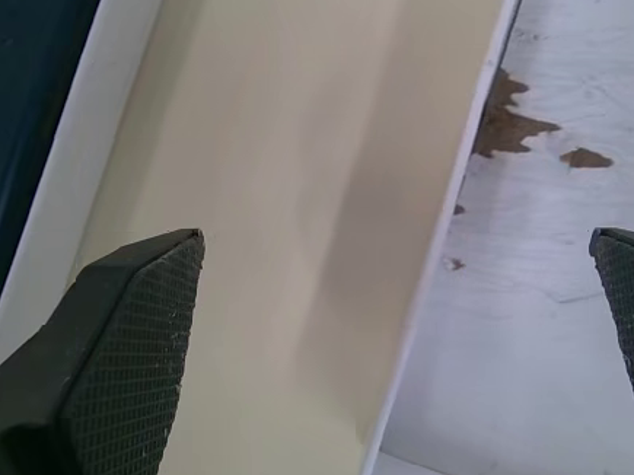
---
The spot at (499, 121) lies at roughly 13.6 centimeters from the camera.
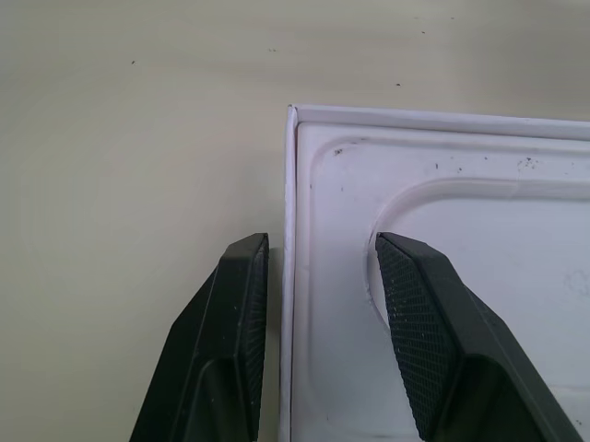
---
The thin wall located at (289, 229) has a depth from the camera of 9.6 centimeters.
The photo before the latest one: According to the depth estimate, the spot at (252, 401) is 14.4 centimeters from the camera.
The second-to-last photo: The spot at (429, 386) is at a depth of 13.9 centimeters.
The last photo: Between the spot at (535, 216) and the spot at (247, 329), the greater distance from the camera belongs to the spot at (535, 216).
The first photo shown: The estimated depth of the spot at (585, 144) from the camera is 13.5 centimeters.
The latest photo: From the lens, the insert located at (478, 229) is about 11.0 centimeters away.
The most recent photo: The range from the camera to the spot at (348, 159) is 10.7 centimeters.
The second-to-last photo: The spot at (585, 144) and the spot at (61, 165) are 12.3 centimeters apart.
